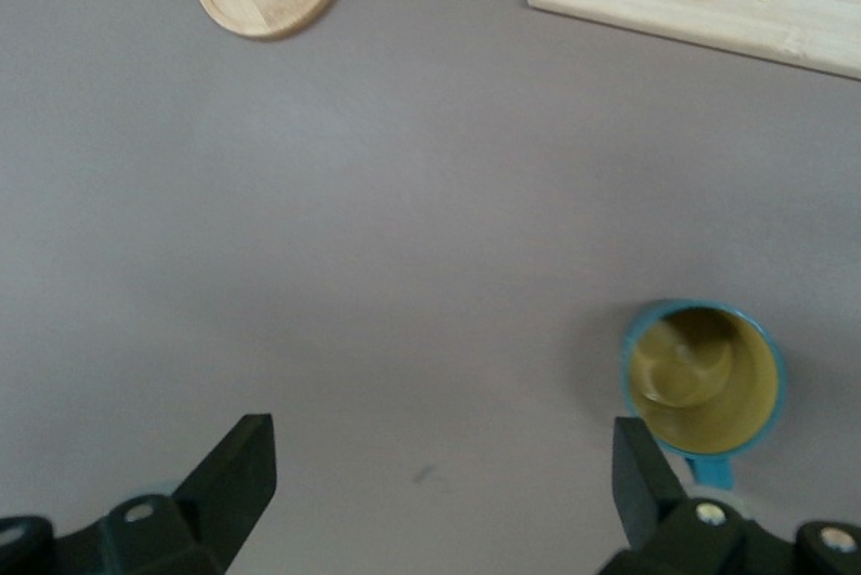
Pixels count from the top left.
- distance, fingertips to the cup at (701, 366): 26.8 centimetres
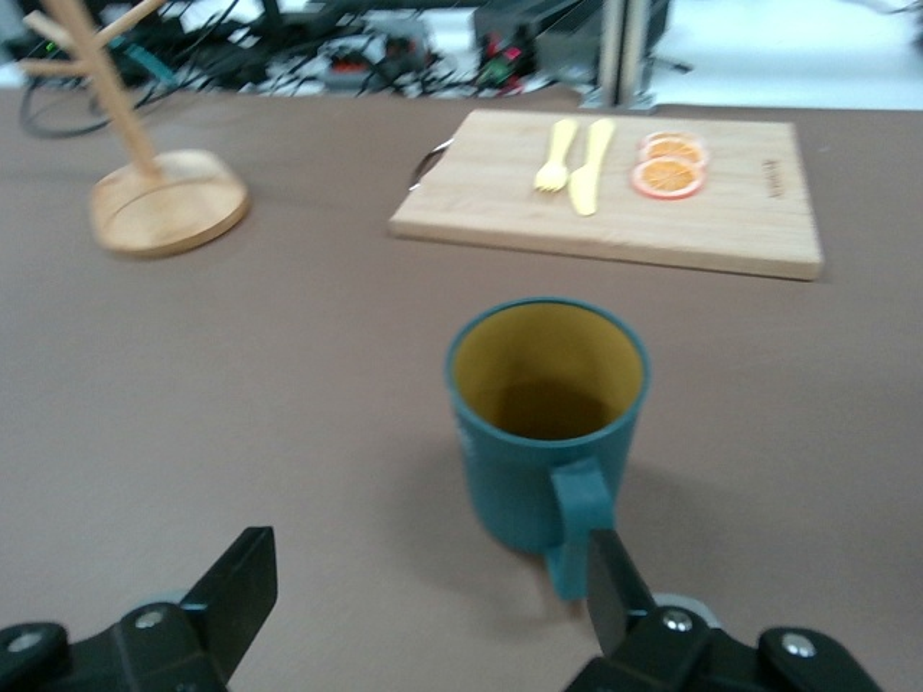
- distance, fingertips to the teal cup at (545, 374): 13.3 centimetres
